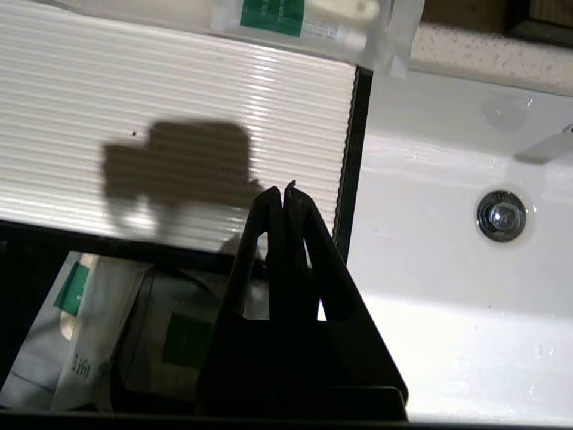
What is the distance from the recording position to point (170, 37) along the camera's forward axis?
19.4 centimetres

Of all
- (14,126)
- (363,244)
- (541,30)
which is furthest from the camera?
(363,244)

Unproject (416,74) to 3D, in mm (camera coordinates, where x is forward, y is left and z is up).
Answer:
(303, -97, 106)

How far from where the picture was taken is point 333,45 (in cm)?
20.6

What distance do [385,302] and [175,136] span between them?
306mm

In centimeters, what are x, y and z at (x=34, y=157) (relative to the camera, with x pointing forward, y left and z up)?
(17.6, 12.2, 2.8)

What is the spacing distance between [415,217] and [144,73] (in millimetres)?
326

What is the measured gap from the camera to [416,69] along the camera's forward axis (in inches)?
11.73

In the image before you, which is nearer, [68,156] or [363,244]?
[68,156]

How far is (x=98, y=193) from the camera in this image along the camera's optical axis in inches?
7.10

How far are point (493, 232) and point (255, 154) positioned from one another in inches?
13.92

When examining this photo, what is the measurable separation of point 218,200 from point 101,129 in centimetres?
6.8

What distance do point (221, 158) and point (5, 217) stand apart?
0.348ft

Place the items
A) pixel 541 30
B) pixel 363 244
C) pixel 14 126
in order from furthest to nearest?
1. pixel 363 244
2. pixel 541 30
3. pixel 14 126

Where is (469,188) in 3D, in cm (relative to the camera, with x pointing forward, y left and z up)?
(44.3, -19.8, 2.9)

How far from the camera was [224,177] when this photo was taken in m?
0.192

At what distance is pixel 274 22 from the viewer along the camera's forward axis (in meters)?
0.196

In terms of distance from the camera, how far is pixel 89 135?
18.3 cm

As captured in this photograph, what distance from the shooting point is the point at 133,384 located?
0.213m

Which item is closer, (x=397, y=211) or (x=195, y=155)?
(x=195, y=155)

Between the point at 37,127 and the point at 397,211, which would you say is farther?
the point at 397,211

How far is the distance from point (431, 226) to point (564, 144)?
0.139 meters

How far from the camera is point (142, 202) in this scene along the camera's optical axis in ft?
0.602
